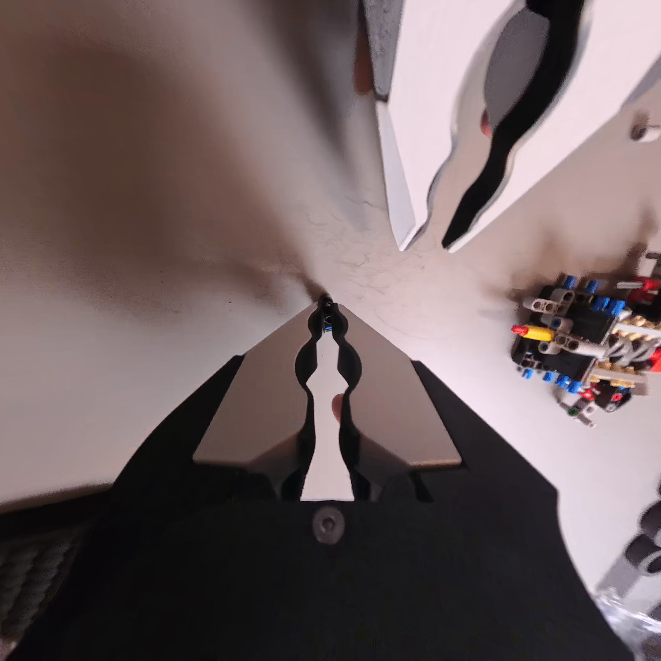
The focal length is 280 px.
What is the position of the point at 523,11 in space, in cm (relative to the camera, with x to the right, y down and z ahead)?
(6.3, -10.4, 9.0)

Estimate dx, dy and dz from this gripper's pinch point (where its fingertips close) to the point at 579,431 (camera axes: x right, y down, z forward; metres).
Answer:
(0.200, 0.095, 0.070)

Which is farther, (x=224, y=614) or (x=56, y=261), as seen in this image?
(x=56, y=261)

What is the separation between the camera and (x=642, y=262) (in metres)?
0.177

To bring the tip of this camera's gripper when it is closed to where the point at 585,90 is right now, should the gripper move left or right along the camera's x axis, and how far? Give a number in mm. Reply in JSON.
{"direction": "right", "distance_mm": 68}

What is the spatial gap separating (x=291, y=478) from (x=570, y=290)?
0.223 m

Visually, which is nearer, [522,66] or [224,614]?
[224,614]

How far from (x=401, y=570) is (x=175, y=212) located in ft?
0.558

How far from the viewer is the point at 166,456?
0.212 ft

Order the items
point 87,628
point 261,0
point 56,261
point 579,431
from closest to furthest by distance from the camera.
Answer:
point 87,628 < point 261,0 < point 56,261 < point 579,431

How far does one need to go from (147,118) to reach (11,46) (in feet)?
0.181

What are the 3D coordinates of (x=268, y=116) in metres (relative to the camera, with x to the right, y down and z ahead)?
(-0.030, -0.104, 0.135)

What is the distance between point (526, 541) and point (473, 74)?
0.615 feet

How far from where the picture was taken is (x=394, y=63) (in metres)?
0.069

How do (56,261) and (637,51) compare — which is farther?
(56,261)

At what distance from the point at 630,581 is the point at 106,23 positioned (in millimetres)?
611

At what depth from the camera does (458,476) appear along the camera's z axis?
0.061 metres

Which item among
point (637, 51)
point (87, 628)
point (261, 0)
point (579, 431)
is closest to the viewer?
point (87, 628)

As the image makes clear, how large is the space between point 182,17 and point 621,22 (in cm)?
15.6

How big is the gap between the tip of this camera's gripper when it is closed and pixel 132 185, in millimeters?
116

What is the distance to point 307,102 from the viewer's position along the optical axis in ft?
0.441

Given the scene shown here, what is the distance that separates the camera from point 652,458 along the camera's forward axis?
239mm

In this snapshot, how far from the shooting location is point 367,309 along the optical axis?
17.3 cm

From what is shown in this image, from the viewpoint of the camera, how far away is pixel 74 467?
192 millimetres

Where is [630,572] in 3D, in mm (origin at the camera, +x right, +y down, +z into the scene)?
(319, 257, 295)

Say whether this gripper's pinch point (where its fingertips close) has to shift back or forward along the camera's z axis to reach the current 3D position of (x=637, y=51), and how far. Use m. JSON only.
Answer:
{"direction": "back", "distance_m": 0.085}

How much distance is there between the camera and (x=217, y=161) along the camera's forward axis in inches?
5.50
